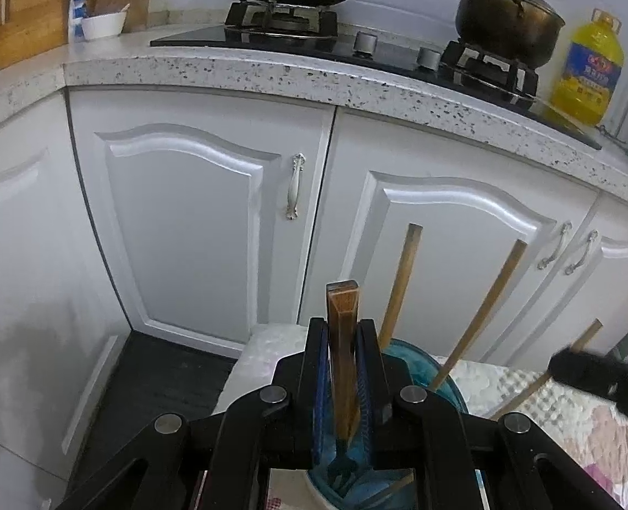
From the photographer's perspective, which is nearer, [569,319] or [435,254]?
[435,254]

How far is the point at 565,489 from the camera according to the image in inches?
1.59

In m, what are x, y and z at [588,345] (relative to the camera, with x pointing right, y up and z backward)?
(0.716, -0.246, -0.651)

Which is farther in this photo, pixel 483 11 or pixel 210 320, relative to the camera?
pixel 210 320

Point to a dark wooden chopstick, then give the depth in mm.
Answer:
(342, 331), 111 mm

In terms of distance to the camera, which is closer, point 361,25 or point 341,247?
point 341,247

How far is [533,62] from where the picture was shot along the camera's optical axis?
0.475 meters

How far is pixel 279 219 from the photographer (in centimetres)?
51.3

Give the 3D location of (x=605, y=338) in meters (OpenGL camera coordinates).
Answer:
(0.758, -0.226, -0.625)

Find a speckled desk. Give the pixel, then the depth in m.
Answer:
[289, 78], 0.351 m

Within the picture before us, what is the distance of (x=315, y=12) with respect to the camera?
0.576m

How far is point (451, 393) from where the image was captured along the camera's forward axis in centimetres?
21.0

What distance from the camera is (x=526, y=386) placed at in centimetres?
34.7

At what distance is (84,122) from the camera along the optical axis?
0.432 meters

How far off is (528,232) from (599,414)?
31.3cm

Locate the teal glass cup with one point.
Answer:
(446, 386)

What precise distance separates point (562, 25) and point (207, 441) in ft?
2.561

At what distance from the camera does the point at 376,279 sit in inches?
22.52

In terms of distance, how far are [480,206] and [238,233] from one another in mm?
380

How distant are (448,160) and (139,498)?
45.7 centimetres
